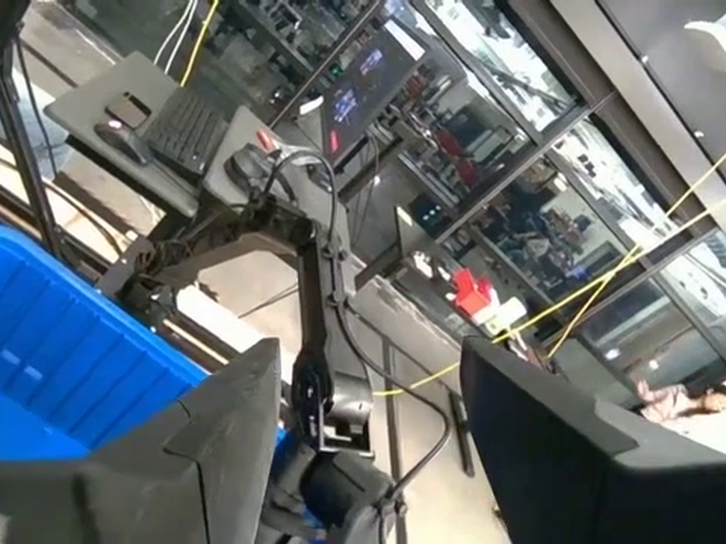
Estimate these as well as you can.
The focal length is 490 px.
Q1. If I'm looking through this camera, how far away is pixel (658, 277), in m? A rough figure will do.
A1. 4.4

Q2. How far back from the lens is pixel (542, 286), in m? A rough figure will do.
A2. 4.4

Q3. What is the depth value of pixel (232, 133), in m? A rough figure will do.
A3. 1.3

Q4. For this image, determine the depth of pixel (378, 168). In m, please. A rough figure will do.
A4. 1.6

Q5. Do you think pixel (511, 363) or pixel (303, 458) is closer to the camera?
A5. pixel (511, 363)

